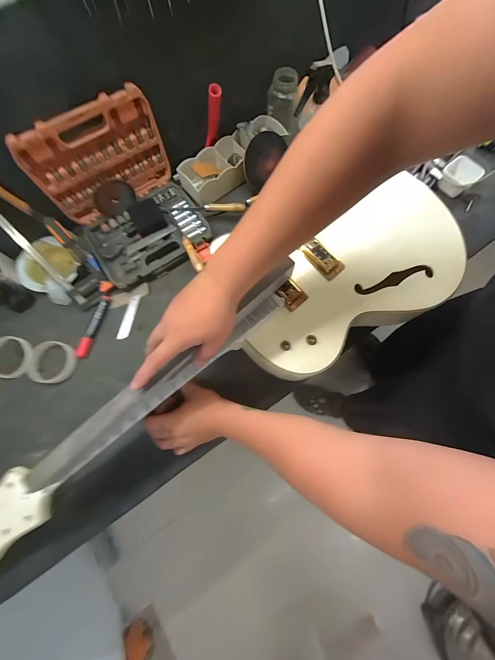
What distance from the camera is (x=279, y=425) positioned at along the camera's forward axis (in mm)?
371

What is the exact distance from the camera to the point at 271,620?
3.583 ft

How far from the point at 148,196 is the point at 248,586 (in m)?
1.581

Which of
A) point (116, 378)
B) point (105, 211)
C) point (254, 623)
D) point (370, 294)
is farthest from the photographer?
point (254, 623)

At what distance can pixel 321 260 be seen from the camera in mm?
460

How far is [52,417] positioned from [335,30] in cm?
110.7

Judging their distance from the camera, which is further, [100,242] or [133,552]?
[133,552]

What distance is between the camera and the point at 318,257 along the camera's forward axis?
0.460 meters

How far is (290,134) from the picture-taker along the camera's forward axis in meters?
0.623

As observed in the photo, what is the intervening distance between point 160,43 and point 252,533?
171.5 centimetres

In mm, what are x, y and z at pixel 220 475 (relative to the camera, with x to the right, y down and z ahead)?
(-150, 793, 1403)

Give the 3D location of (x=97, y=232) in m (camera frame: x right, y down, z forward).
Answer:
(-0.340, -0.220, 0.581)

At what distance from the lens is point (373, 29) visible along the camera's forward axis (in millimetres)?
675

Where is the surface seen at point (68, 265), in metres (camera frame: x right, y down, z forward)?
(-0.404, -0.144, 0.578)

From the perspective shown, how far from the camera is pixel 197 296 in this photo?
1.034 ft

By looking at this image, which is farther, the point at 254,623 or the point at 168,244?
the point at 254,623

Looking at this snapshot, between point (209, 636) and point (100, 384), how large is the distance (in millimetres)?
1230

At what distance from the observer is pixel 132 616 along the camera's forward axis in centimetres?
100.8

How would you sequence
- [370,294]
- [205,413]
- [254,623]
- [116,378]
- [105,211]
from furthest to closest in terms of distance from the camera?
[254,623] → [105,211] → [116,378] → [370,294] → [205,413]

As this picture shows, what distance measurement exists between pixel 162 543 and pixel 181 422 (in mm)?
1103

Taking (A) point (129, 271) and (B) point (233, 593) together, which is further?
(B) point (233, 593)

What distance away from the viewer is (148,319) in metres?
0.555

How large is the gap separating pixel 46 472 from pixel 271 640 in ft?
4.395
